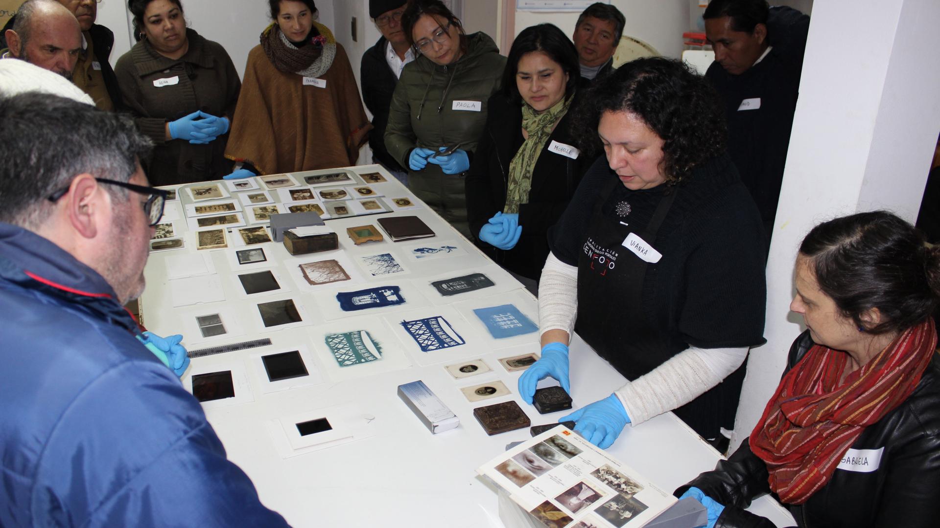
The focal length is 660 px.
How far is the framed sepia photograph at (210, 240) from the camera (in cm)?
284.8
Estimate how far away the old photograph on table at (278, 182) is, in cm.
361.1
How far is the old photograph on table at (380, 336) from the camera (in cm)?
208.0
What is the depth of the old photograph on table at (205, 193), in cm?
342.4
